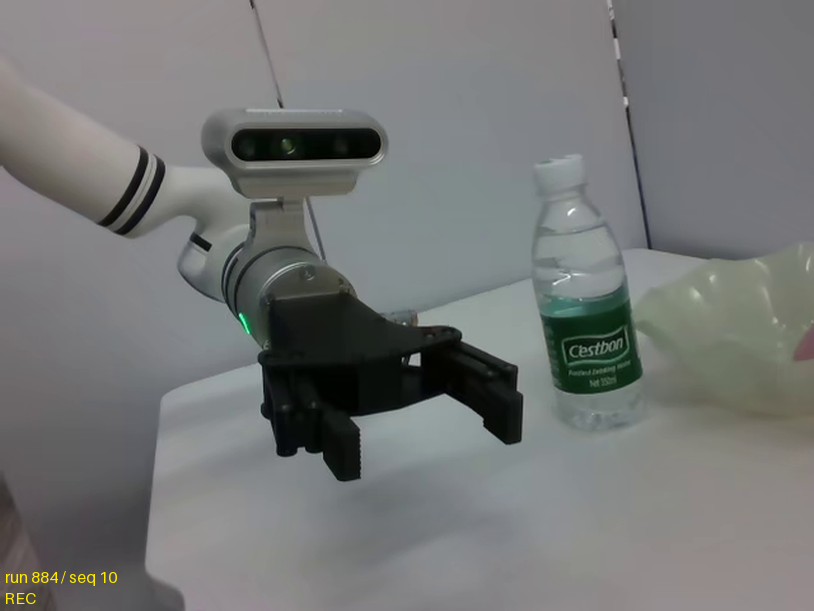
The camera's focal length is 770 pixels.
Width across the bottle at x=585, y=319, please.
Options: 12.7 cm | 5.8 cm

5.8 cm

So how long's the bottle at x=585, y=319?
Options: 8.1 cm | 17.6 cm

17.6 cm

